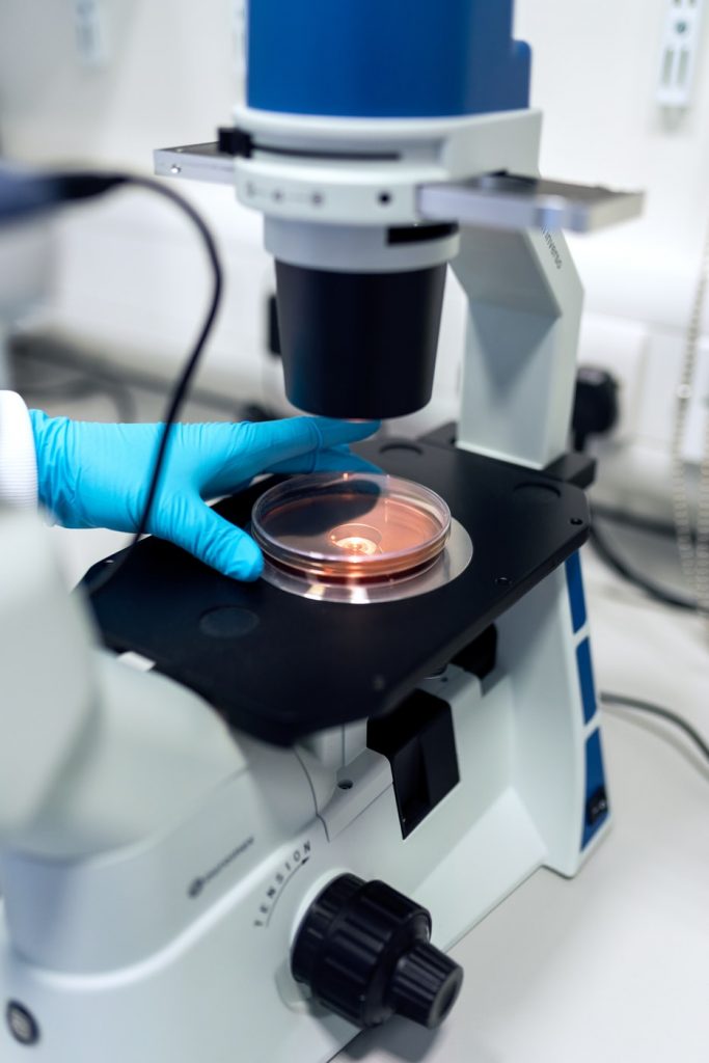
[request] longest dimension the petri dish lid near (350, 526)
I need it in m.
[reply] 0.092 metres
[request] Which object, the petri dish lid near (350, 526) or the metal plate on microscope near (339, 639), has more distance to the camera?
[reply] the petri dish lid
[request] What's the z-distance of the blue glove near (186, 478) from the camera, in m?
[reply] 0.696 metres
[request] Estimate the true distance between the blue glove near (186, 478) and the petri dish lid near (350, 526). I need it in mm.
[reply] 79 millimetres
